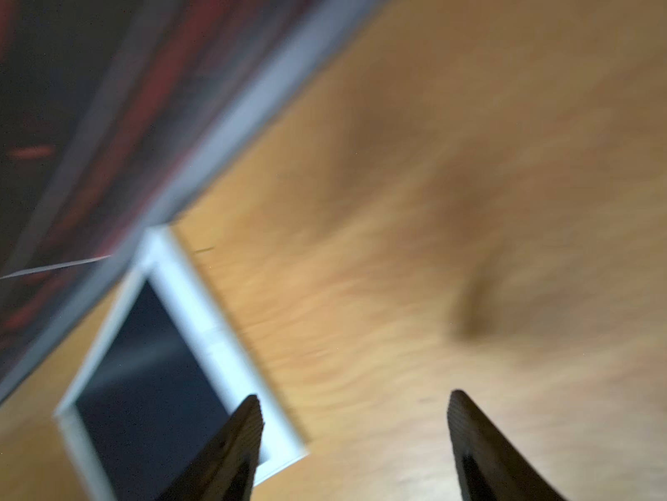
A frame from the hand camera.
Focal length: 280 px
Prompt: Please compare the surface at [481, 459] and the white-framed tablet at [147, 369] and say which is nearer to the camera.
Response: The surface at [481, 459].

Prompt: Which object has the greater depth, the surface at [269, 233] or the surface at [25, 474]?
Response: The surface at [25, 474].

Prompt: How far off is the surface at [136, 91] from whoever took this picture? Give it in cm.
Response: 15.1 cm.

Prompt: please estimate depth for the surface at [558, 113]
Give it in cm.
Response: 9.3 cm.

